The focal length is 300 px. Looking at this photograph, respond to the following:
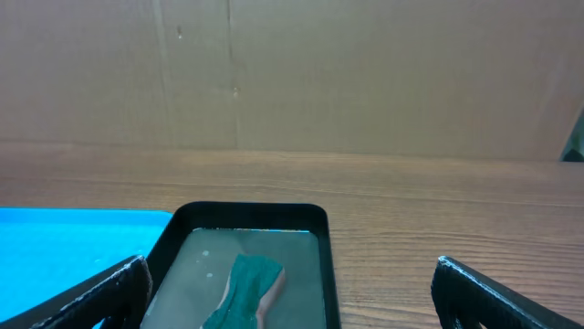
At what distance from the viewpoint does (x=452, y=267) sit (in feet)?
0.28

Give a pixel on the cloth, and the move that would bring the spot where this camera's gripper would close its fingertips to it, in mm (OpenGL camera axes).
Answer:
[247, 288], offset (-38, -81, -179)

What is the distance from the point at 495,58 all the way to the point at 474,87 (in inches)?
2.22

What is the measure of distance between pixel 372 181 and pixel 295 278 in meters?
0.26

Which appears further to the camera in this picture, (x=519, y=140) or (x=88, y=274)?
(x=519, y=140)

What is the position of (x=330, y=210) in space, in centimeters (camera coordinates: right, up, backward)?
(6.2, -7.0, -43.9)

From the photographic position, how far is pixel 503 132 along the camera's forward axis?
0.58m

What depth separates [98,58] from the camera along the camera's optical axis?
599 mm

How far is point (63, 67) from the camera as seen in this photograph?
0.61 m

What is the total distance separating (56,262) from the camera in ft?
1.12

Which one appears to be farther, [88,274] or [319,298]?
[88,274]

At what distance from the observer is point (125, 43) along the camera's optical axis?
58.1 centimetres

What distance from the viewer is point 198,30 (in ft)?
1.83

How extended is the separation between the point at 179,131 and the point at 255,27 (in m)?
0.27

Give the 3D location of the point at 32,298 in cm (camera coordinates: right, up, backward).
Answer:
(-25.9, -13.6, -29.6)

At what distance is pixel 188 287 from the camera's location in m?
0.31

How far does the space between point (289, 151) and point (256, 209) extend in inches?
10.80
